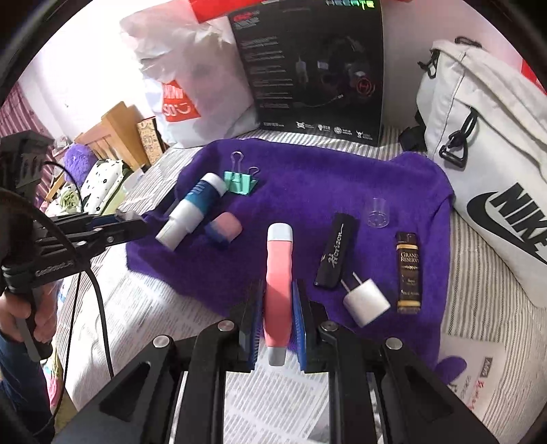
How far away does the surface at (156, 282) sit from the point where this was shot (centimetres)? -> 22.4 centimetres
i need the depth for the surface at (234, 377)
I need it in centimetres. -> 15.3 centimetres
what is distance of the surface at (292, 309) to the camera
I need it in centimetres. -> 11.2 centimetres
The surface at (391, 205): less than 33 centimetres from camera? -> yes
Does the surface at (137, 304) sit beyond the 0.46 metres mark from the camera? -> no
